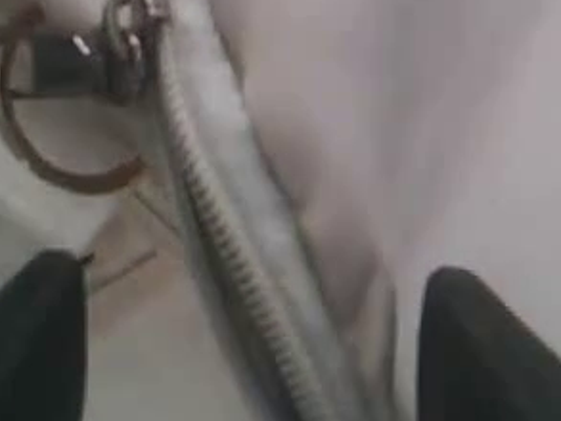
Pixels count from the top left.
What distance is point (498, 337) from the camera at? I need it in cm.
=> Close to 10.2 centimetres.
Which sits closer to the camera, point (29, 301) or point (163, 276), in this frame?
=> Point (29, 301).
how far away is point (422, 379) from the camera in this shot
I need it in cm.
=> It's 11.9 centimetres away.
